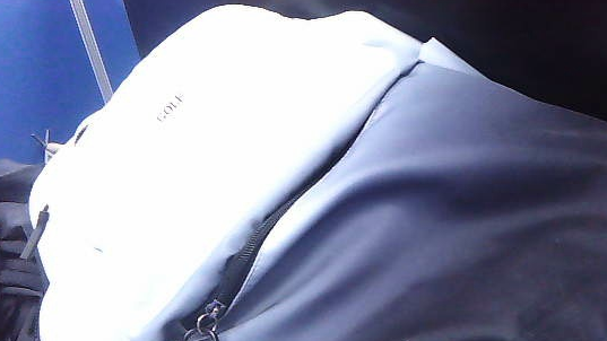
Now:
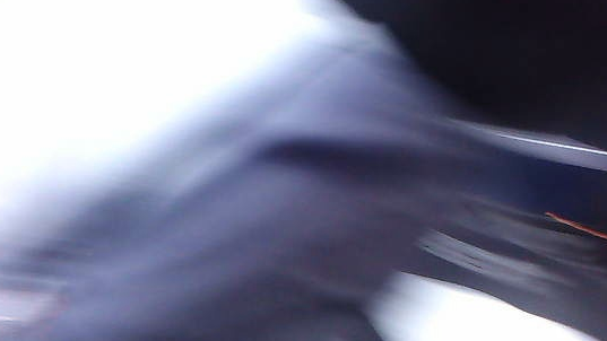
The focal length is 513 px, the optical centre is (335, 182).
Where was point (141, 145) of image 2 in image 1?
[304, 213]
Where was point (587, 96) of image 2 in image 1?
out of view
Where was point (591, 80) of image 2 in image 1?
out of view
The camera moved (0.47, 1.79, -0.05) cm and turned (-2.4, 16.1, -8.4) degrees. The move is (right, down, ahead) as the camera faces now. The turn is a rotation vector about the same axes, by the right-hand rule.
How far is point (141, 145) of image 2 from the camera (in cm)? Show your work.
Same point in image 1: (304, 213)
Lens distortion: small
Without the rotation = (304, 213) rotated by (2.4, -16.1, 8.4) degrees = (150, 176)
Parallax in y = 176 - 145 = 31 px
Pixels from centre = 176 - 182 = -6 px
Depth = (focal length * move down - pixels from centre * move ahead) / parallax = (513 * 1.79 - (-6) * (-0.05)) / 31 = (918.27 - 0.3) / 31 = 917.97 / 31 = 29.6 cm
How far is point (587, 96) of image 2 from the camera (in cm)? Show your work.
Same point in image 1: out of view, so can't triangulate
Depth ≈ 41.7 cm
